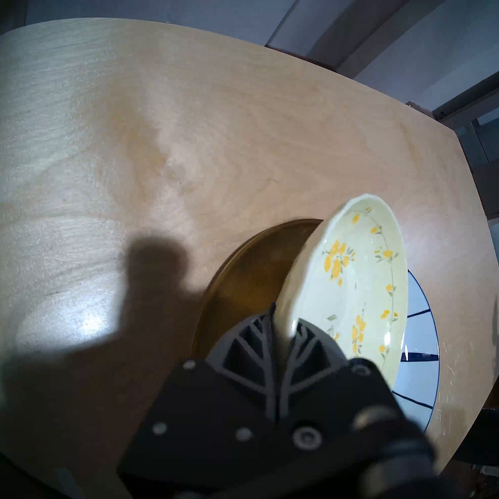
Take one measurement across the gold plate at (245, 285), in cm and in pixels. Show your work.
Actual size ≈ 12.7 cm
Edges: (192, 344), (306, 219)
Apparent size = √((306 − 192)² + (344 − 219)²) = 169 px
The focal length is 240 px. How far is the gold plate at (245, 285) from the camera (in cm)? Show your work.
Distance = focal length × actual size / apparent size = 240 × 12.7 / 169 = 18.0 cm
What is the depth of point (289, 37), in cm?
141.8
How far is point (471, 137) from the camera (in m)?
4.04
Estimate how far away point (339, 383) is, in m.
0.07
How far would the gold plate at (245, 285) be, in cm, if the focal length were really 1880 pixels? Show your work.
Distance = focal length × actual size / apparent size = 1880 × 12.7 / 169 = 141.3 cm
